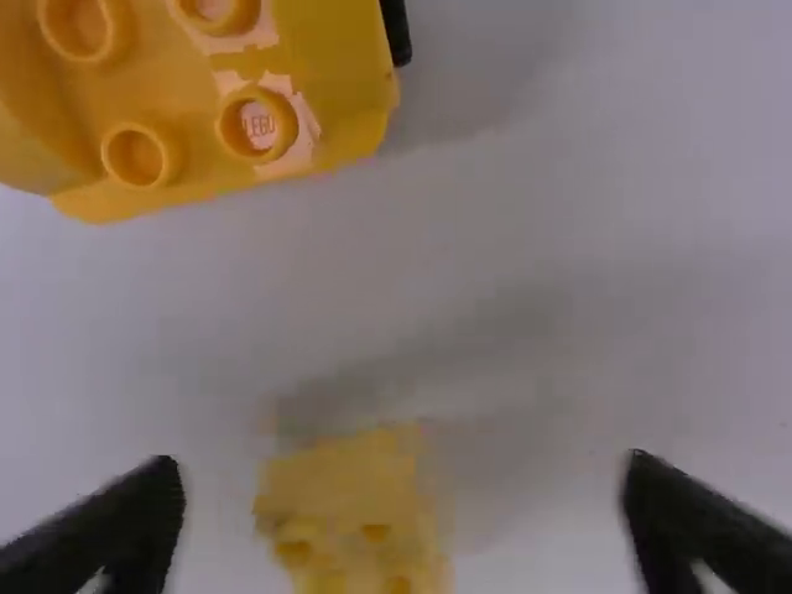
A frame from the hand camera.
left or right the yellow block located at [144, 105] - left
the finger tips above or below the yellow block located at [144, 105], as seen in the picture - below
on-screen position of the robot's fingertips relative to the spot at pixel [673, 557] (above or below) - above
